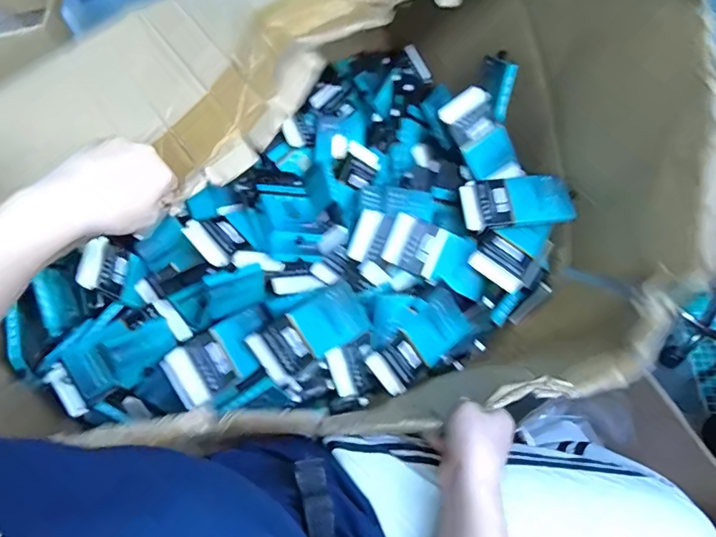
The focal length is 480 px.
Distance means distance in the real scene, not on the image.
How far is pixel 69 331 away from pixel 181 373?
0.718 feet

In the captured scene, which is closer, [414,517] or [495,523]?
[495,523]

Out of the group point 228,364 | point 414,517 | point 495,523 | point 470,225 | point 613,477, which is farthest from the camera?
point 470,225

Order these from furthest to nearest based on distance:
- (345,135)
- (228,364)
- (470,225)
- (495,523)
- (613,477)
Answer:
(345,135), (470,225), (228,364), (613,477), (495,523)

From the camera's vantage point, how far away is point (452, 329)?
69.2 centimetres

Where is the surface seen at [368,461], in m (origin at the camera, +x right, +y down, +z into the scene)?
(0.010, 0.180, 0.449)

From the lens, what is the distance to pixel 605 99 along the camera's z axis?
670 mm

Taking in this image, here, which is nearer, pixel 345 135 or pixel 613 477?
pixel 613 477

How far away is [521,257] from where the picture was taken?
0.702 m

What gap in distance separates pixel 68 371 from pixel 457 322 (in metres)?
0.533

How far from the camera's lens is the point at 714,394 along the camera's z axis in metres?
0.947

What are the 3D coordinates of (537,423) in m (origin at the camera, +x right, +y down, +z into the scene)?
(0.313, 0.270, 0.837)

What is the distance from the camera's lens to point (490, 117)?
2.410 feet

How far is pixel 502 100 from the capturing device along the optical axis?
2.406ft

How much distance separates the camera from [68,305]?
668mm

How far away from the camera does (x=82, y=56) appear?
0.556 metres

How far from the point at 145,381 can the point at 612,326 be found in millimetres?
588

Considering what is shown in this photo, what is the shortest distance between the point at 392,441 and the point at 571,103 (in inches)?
21.84

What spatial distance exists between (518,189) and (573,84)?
0.170 m

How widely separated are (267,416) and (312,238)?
31.4 cm

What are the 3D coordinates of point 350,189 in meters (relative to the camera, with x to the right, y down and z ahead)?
(-0.012, -0.123, 0.744)

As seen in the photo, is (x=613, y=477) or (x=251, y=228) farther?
(x=251, y=228)

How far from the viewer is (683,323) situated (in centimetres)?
95.7
